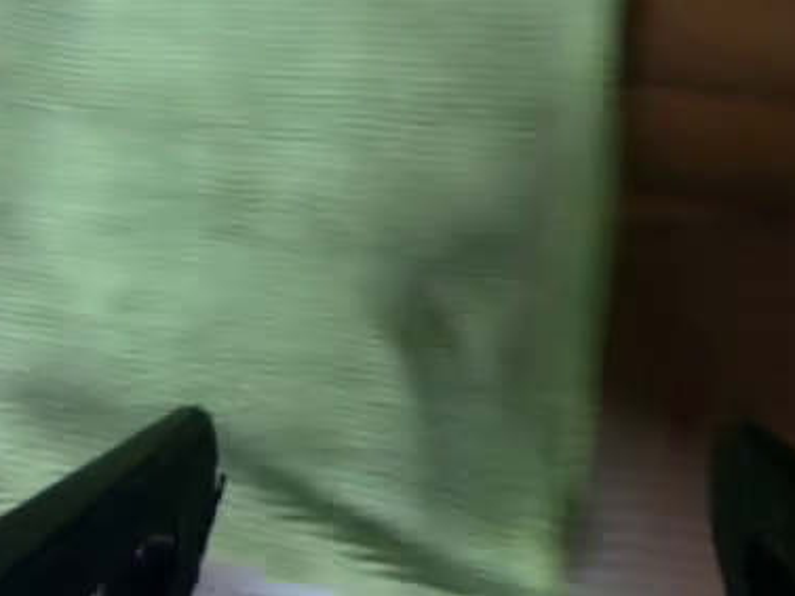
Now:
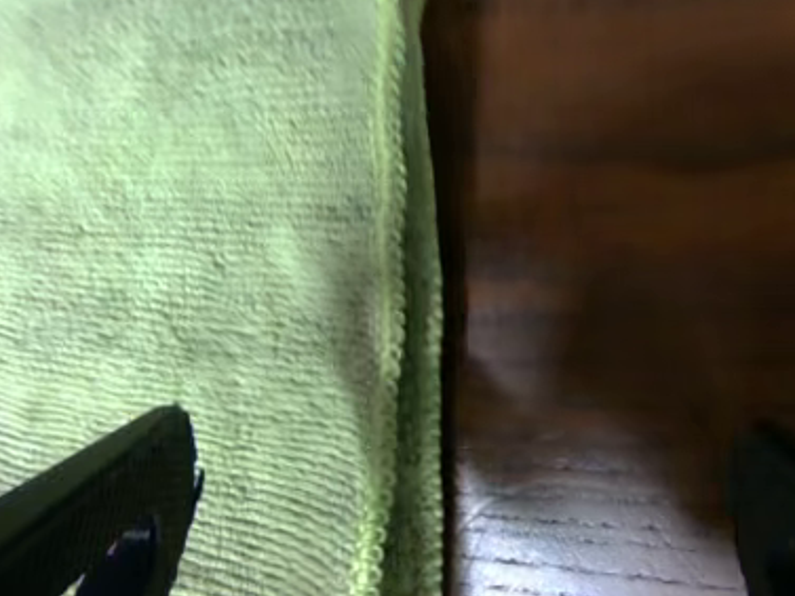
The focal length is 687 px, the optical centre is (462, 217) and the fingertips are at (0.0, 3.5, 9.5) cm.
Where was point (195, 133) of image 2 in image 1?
[363, 33]
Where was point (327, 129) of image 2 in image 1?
[523, 37]
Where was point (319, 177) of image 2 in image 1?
[510, 81]
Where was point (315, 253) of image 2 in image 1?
[493, 154]
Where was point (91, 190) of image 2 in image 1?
[221, 81]
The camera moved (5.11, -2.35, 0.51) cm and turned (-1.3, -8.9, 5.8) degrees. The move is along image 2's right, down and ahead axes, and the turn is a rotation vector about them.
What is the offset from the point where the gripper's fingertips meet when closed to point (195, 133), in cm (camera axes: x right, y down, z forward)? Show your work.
Match in image 1: (363, 33)
Lens distortion: small
Corrected for the turn = (363, 33) rotated by (1.3, 8.9, -5.8) degrees = (451, 24)
Shift in x = 451 - 195 = 256 px
Pixels from centre = 451 - 462 = -11 px
Depth = (focal length × move right - pixels from centre × move ahead) / shift = (687 × 5.11 - (-11) × 0.51) / 256 = (3510.57 - (-5.61)) / 256 = 3516.18 / 256 = 13.7 cm
Right of the camera = (x - centre x) × depth / focal length = (195 - 462) × 13.7 / 687 = -5.3 cm
Down from the camera = (y - centre y) × depth / focal length = (133 - 217) × 13.7 / 687 = -1.7 cm
Offset = (right, down, depth) - fingertips = (-5.3, -1.7, 13.7) - (0.0, 3.5, 9.5) = (-5.3, -5.2, 4.2) cm
Between the fingers? no
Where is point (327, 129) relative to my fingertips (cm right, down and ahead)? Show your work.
Match in image 1: (523, 37)
Lens distortion: small
Corrected for the turn = (523, 37) rotated by (1.3, 8.9, -5.8) degrees = (613, 5)
Shift in x = 613 - 327 = 286 px
Pixels from centre = 613 - 462 = 151 px
Depth = (focal length × move right - pixels from centre × move ahead) / shift = (687 × 5.11 - 151 × 0.51) / 286 = (3510.57 - 77.01) / 286 = 3433.56 / 286 = 12.0 cm
Right of the camera = (x - centre x) × depth / focal length = (327 - 462) × 12.0 / 687 = -2.4 cm
Down from the camera = (y - centre y) × depth / focal length = (129 - 217) × 12.0 / 687 = -1.5 cm
Offset = (right, down, depth) - fingertips = (-2.4, -1.5, 12.0) - (0.0, 3.5, 9.5) = (-2.4, -5.0, 2.5) cm
Between the fingers? no
